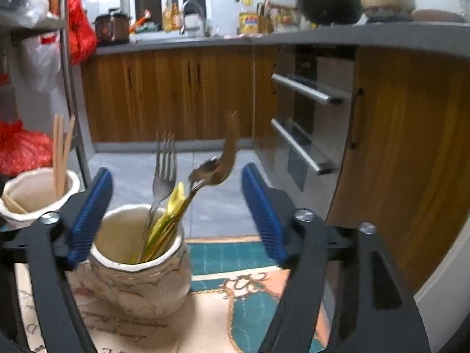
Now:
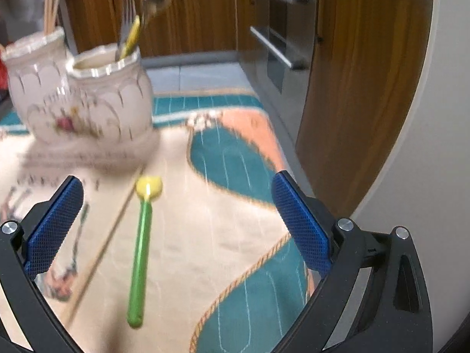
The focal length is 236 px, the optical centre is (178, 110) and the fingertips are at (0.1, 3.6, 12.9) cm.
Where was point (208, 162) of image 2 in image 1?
[251, 337]
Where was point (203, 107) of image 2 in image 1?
[244, 265]
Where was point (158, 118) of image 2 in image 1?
[192, 277]
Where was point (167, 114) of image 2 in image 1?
[202, 274]
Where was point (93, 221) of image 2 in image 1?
out of view
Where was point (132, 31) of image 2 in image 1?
[171, 199]
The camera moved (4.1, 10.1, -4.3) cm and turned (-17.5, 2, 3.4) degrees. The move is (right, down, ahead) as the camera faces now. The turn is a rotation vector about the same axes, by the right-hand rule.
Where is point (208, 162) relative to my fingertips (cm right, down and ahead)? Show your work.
Same point in image 1: (251, 337)
Lens distortion: too large to triangulate
Depth by eye ≈ 23.0 cm
Right of the camera ≈ 3.0 cm
Down from the camera ≈ 5.2 cm
Offset = (right, down, depth) - fingertips = (3.0, 5.2, 23.0) - (0.1, 3.6, 12.9) = (2.9, 1.6, 10.1) cm
Between the fingers? no
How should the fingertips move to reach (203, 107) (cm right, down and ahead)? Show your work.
Same point in image 1: (244, 265)
Lens distortion: too large to triangulate
Depth by eye ≈ 30.9 cm
Right of the camera = (x - centre x) * depth / focal length = (203 - 178) * 30.9 / 236 = 3.3 cm
Down from the camera = (y - centre y) * depth / focal length = (107 - 110) * 30.9 / 236 = -0.4 cm
Offset = (right, down, depth) - fingertips = (3.3, -0.4, 30.9) - (0.1, 3.6, 12.9) = (3.2, -4.0, 18.0) cm
Between the fingers? no
